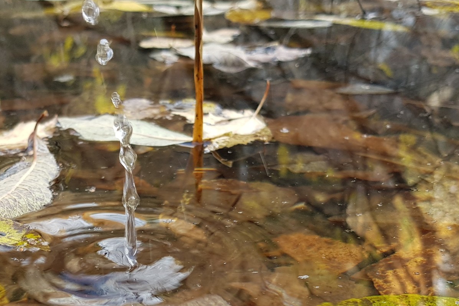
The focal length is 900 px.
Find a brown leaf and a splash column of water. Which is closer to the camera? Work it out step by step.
Brown leaf: at (328, 133), depth: about 43.9 cm
Splash column of water: at (128, 180), depth: about 38.5 cm
Depths: 38.5 < 43.9
Answer: splash column of water
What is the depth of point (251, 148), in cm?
42.9
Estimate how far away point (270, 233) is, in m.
0.35
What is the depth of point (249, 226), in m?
0.36
